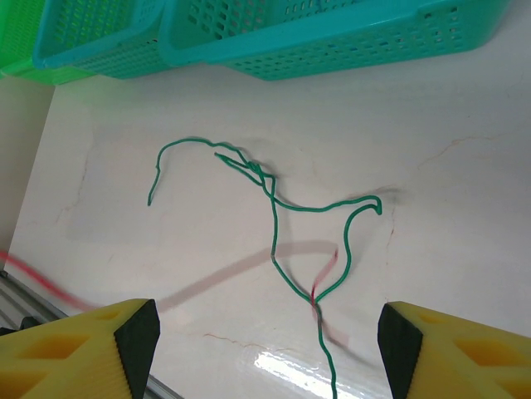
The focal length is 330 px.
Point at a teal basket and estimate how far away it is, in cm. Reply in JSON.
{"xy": [266, 39], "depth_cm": 19.9}
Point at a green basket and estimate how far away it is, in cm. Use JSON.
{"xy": [19, 14], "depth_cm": 59.0}
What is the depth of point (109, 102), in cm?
49.8
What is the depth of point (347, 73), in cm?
28.0
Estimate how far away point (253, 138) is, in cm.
32.4
